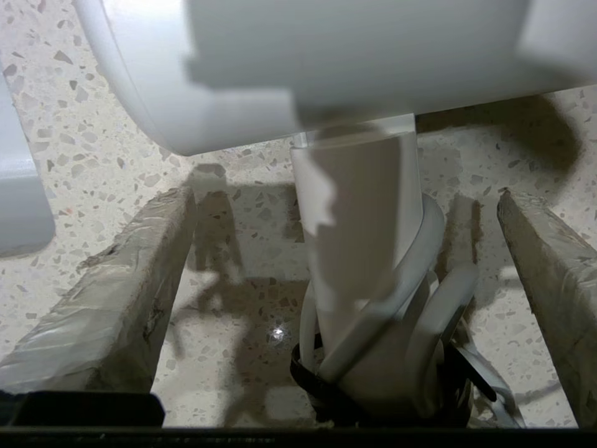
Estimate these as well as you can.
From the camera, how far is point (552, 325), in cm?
8.9 centimetres.
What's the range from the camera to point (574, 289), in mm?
83 millimetres.
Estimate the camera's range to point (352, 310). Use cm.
10.4 centimetres.
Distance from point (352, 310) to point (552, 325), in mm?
47 millimetres.
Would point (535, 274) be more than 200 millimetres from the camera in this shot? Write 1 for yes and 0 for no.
0
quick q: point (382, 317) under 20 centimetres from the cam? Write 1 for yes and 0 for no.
1
